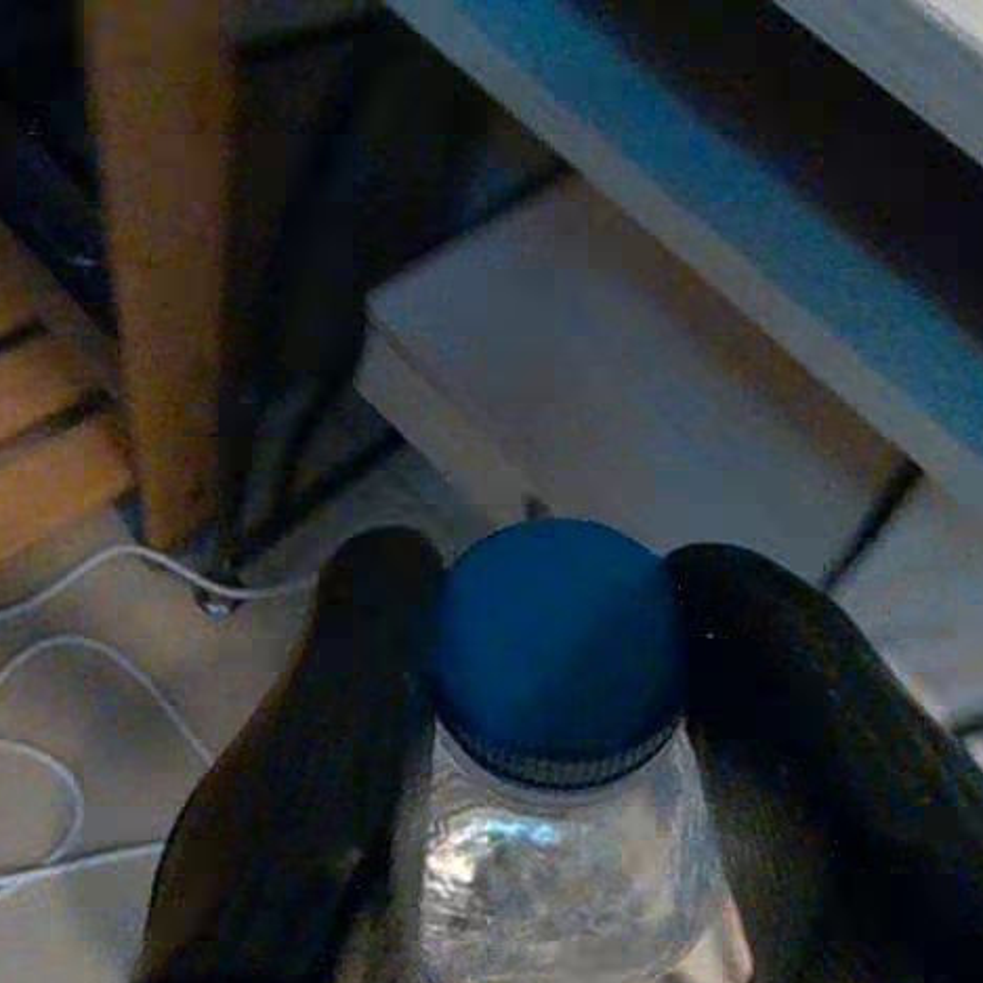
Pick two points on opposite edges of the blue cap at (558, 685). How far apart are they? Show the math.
Real size ~ 2.8 cm
Edge pixels: (558, 519), (558, 788)
Size in pixels = 788 - 519 = 269 px
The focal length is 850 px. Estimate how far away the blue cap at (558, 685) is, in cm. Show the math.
Distance from the camera = focal length * real size / size in pixels = 850 * 2.8 / 269 = 8.8 cm
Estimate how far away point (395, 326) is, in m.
0.47
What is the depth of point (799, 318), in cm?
17.6
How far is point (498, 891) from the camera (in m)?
0.10
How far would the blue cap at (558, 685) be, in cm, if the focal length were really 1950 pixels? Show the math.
Distance from the camera = focal length * real size / size in pixels = 1950 * 2.8 / 269 = 20.3 cm
